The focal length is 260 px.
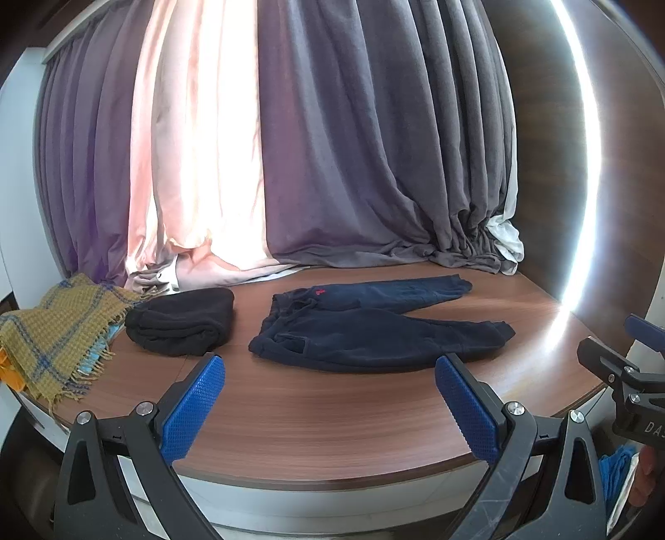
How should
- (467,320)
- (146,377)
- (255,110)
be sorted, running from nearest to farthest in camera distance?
(146,377)
(467,320)
(255,110)

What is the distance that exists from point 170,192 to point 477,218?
2.807ft

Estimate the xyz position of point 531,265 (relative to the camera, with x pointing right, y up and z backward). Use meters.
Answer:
(0.606, 0.043, -0.599)

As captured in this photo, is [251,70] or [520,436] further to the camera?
[251,70]

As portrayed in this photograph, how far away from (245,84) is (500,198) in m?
0.821

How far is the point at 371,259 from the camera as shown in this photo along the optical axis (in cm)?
75.9

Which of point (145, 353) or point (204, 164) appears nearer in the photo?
point (145, 353)

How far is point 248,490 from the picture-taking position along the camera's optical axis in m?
0.221

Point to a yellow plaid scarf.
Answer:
[54, 332]

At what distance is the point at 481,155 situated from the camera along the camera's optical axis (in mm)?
543

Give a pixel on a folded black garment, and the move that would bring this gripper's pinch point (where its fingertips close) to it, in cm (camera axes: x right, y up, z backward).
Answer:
[181, 322], offset (-30.2, -5.2, -31.7)

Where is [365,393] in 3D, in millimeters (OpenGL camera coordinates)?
(51, -171, -355)

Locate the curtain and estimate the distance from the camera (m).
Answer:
(374,166), 0.643 m

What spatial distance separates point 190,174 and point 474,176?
0.776 m

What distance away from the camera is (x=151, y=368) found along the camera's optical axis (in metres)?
0.399

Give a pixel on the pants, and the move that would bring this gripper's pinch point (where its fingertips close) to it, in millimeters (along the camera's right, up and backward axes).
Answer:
[374,328], offset (82, -59, -345)

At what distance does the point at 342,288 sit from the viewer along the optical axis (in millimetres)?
611

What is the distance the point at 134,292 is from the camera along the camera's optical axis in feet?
2.057

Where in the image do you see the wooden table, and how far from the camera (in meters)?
[333, 416], 0.320 meters

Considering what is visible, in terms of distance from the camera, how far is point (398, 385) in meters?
0.359

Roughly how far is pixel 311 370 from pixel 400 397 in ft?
0.506

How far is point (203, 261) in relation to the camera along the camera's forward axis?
2.286ft
